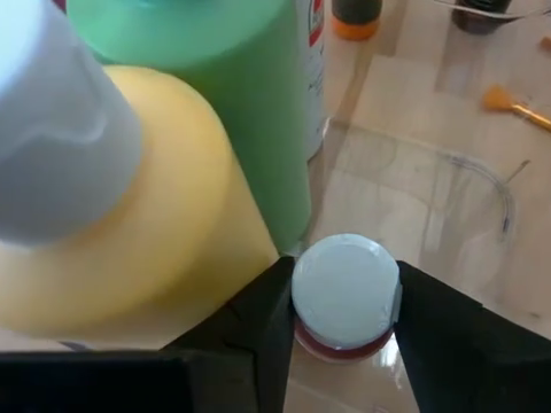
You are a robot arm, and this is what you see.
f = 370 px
<question>Is the white cap @ column 347, row 291 too broad to fit between fingers with a 4 centimeters opening?</question>
<answer>No.</answer>
<question>The white cap @ column 347, row 291: which way does the yellow bottle @ column 113, row 263 have to move to get there, right or left?</question>
<answer>right</answer>
<question>In this photo, with respect to the white cap @ column 347, row 291, does the green bottle @ column 219, row 41 appear left or right?</question>
<answer>left</answer>
<question>Does the yellow bottle @ column 113, row 263 need to move down or up in the image so that it reaches the green bottle @ column 219, row 41?</question>
<answer>up</answer>
<question>camera-relative depth of the yellow bottle @ column 113, row 263 versus the white cap @ column 347, row 291: farther or closer?</question>
<answer>closer</answer>
